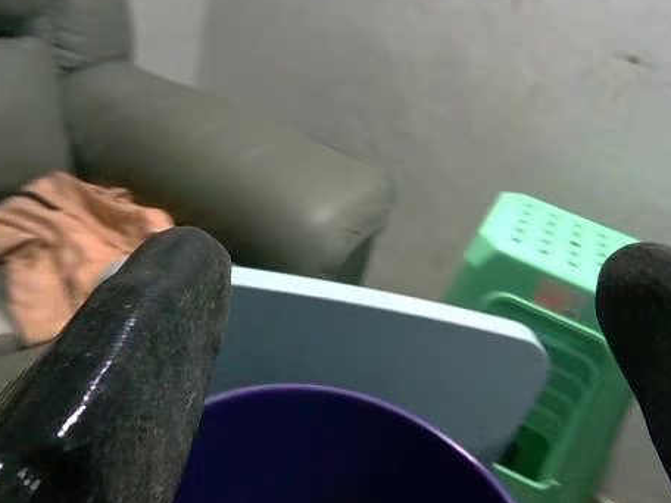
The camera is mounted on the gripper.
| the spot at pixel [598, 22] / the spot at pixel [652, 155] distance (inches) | 9.3 |
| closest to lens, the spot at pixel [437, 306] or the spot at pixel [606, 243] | spot at pixel [437, 306] |
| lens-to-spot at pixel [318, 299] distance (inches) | 18.8 |
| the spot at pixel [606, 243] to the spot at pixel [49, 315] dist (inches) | 29.8 |
